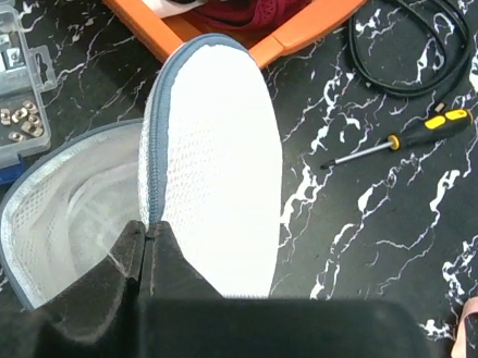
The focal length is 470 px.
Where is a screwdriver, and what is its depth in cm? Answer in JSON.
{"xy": [448, 124], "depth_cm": 45.0}
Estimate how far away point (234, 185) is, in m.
0.19
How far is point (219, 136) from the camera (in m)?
0.18
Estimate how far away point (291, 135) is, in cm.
45.6
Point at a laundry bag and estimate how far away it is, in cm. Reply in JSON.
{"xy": [182, 168], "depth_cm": 16.4}
